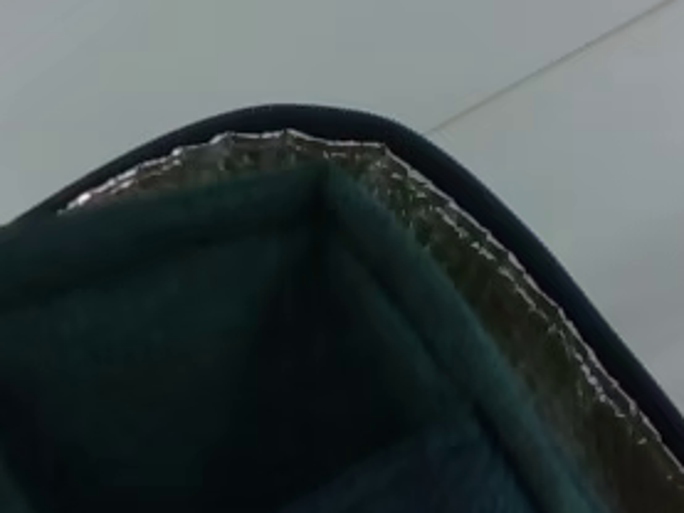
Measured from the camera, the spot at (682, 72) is 76.8 centimeters away.
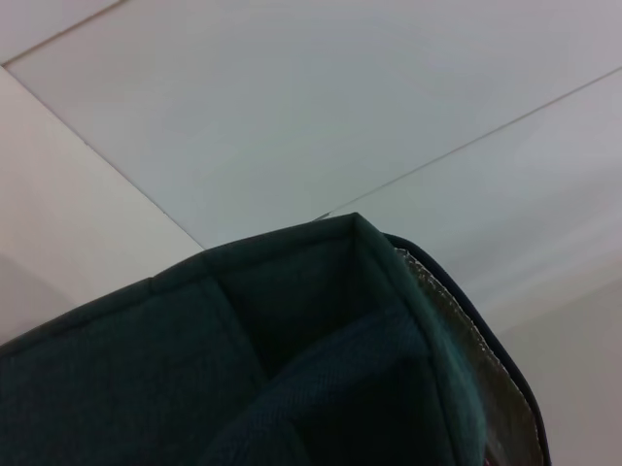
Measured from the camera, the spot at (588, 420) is 153.0 centimeters away.
